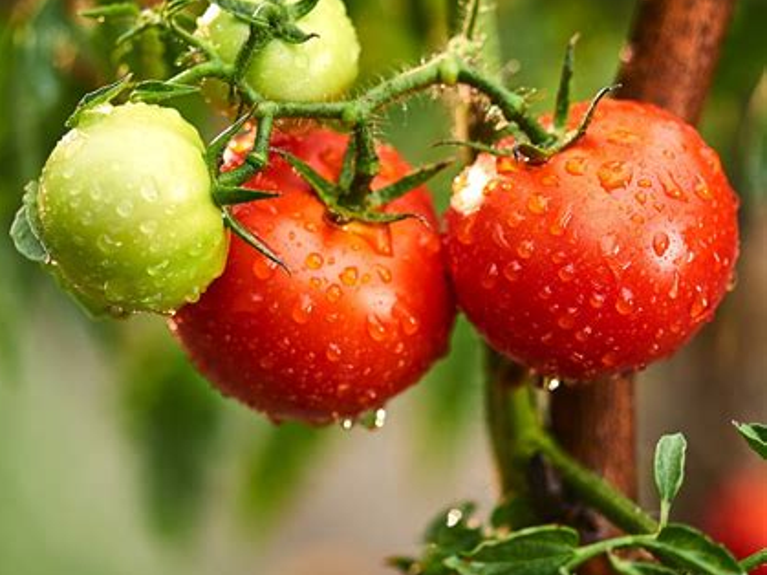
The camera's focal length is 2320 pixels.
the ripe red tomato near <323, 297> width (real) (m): 0.068
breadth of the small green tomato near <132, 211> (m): 0.045
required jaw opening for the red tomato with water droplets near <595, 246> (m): 0.067
